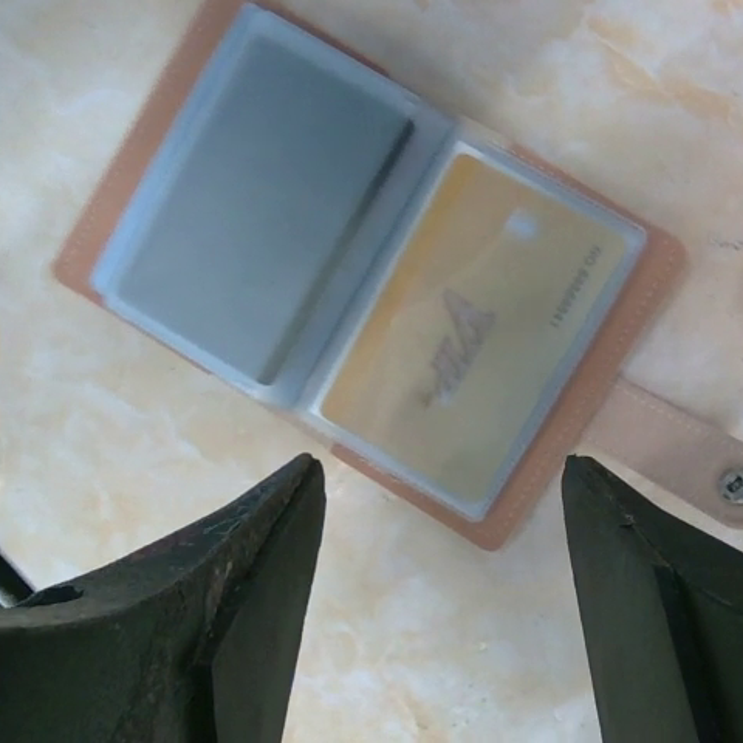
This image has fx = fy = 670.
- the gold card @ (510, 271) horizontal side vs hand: right
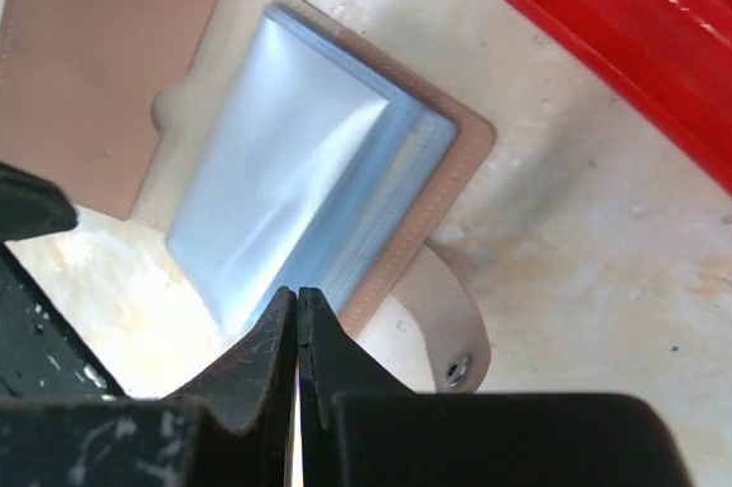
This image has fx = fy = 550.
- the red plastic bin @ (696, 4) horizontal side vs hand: right
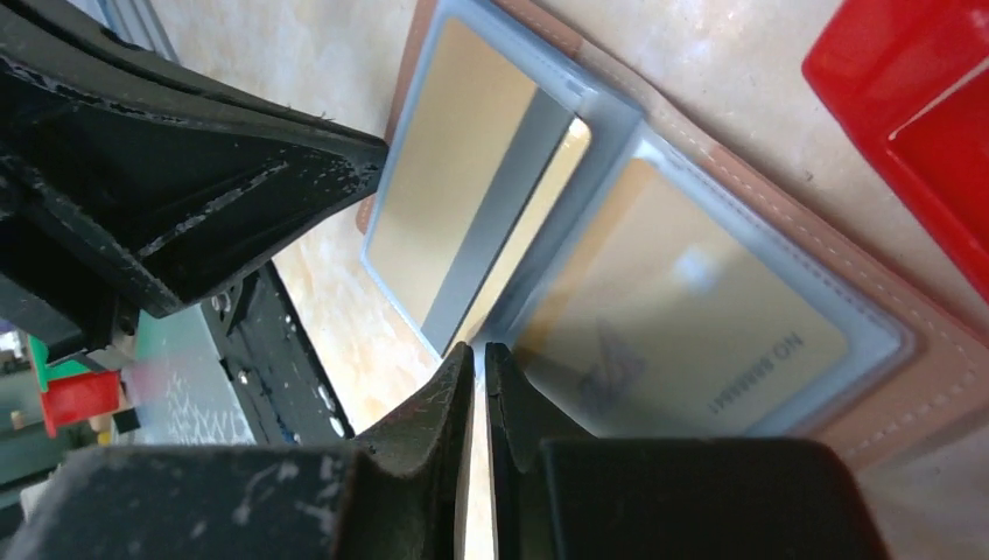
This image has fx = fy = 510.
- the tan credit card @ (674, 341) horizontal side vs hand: right
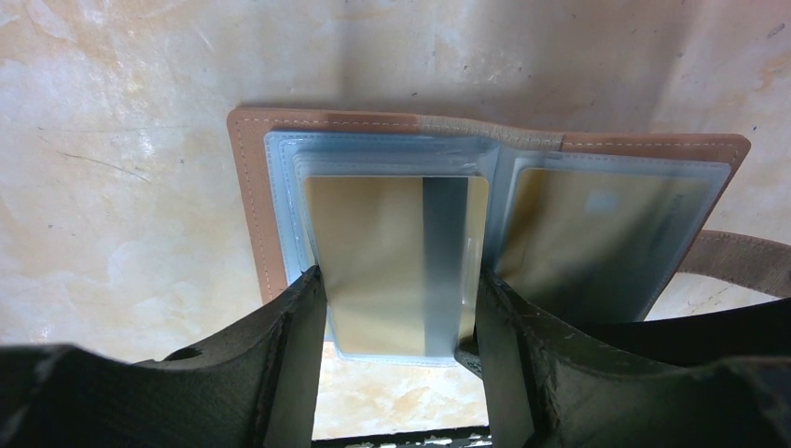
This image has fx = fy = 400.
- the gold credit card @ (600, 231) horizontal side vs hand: right
